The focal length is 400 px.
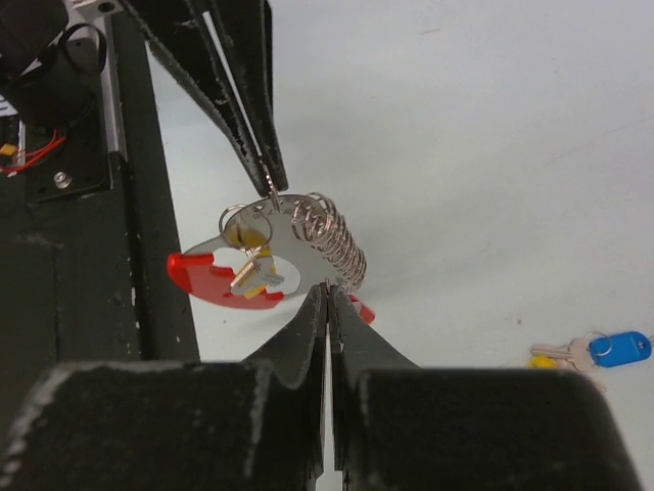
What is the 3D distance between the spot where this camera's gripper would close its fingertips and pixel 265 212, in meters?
0.045

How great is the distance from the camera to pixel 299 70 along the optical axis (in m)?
0.424

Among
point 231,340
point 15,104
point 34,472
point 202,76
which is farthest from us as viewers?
point 15,104

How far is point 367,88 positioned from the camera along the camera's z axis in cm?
41.4

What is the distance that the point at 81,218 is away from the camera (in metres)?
0.348

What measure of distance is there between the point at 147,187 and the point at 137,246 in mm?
61

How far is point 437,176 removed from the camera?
370 mm

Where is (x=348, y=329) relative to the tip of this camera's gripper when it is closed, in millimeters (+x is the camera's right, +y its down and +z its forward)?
(5, 3, -50)

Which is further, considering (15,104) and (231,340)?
(15,104)

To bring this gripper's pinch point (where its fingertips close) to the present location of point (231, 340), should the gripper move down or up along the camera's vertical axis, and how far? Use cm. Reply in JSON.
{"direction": "down", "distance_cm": 5.4}

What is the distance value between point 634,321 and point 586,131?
0.628 feet

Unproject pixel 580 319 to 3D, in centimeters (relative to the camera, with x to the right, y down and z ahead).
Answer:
(19.8, 5.7, 31.5)

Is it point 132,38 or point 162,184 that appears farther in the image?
point 132,38

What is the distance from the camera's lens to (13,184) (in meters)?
0.361

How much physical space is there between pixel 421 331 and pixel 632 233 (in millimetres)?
212

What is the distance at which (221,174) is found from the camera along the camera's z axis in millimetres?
370

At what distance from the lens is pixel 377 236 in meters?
0.344

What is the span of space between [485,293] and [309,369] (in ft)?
0.926

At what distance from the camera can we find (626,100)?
0.409 metres

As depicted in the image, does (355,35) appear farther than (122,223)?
Yes

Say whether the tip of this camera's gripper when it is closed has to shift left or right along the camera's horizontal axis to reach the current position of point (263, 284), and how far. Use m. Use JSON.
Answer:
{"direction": "left", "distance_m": 0.035}

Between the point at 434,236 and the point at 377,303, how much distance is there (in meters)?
0.079

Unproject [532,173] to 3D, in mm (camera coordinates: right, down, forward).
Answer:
(188, -70, 372)

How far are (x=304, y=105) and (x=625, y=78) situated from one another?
34.5cm

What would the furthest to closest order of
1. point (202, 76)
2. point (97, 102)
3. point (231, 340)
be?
point (97, 102)
point (231, 340)
point (202, 76)

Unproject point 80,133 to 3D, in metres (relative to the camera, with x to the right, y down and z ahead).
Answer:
(-0.241, -0.110, 0.378)

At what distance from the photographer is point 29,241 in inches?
13.29
